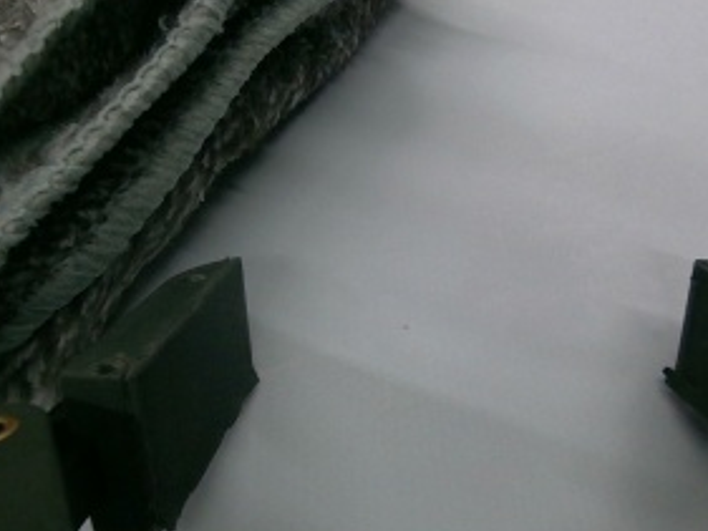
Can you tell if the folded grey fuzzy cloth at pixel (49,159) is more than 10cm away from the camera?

No

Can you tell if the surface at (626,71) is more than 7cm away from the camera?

Yes

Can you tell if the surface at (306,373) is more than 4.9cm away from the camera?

Yes

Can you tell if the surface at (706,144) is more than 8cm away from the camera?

Yes

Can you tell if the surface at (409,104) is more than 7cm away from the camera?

Yes

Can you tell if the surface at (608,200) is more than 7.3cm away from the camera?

Yes

